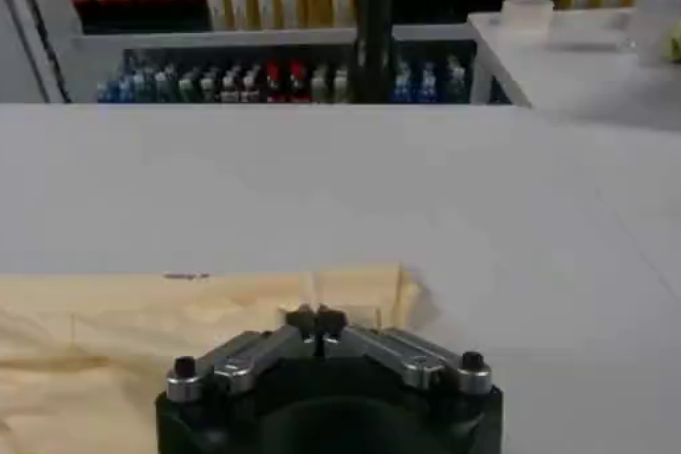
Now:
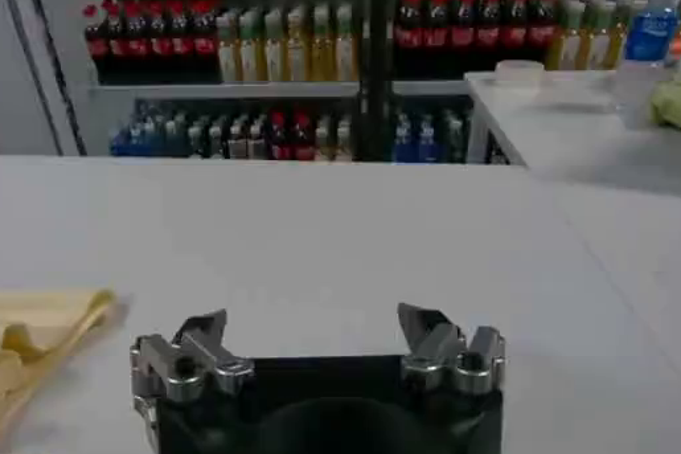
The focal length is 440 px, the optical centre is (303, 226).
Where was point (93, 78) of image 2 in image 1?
[76, 27]
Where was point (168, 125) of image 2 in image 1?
[158, 77]
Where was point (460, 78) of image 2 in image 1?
[464, 21]
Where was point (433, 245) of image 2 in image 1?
[429, 187]
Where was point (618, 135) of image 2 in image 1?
[630, 73]
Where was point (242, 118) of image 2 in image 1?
[235, 69]
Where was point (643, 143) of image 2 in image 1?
[657, 81]
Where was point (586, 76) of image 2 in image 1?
[599, 13]
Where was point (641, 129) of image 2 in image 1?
[656, 66]
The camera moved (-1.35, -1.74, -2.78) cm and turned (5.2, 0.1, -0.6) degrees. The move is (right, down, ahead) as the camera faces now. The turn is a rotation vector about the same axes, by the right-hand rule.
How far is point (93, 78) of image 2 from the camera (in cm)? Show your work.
Match in image 1: (76, 27)
Lens distortion: small
With the camera's turn undone = (76, 27) rotated by (-5.2, -0.1, 0.6) degrees = (85, 71)
Parallax in x = 85 − 93 = -8 px, too small to triangulate
Depth ≈ 144.6 cm
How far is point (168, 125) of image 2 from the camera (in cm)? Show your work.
Match in image 1: (158, 77)
Lens distortion: small
With the camera's turn undone = (158, 77) rotated by (-5.2, -0.1, 0.6) degrees = (162, 119)
Parallax in x = 162 − 168 = -6 px, too small to triangulate
Depth ≈ 146.8 cm
